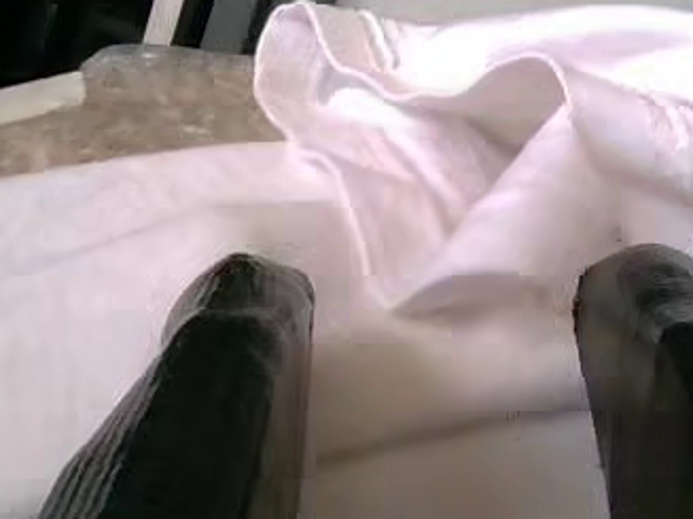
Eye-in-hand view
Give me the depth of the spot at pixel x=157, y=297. 11.5 centimeters
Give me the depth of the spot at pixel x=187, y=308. 9.0 centimeters
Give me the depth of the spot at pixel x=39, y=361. 10.5 centimeters
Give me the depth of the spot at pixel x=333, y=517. 9.5 centimeters
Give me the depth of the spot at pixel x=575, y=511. 9.5 centimeters
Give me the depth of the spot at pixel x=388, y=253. 12.0 centimeters
